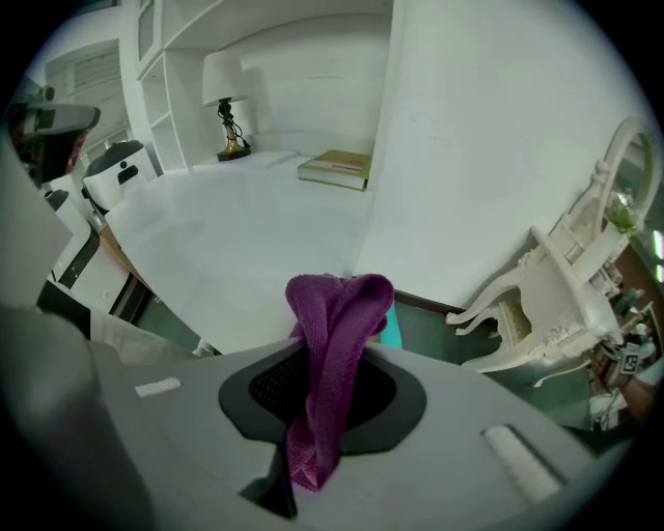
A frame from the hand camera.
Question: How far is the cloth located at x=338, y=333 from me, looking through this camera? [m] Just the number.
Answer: 0.086

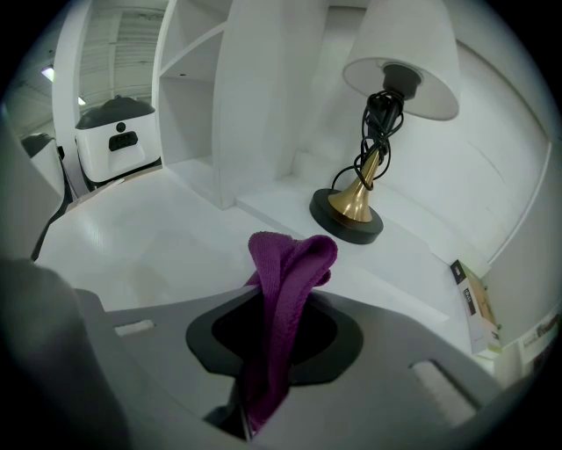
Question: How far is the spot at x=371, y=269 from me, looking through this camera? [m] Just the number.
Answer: 0.147

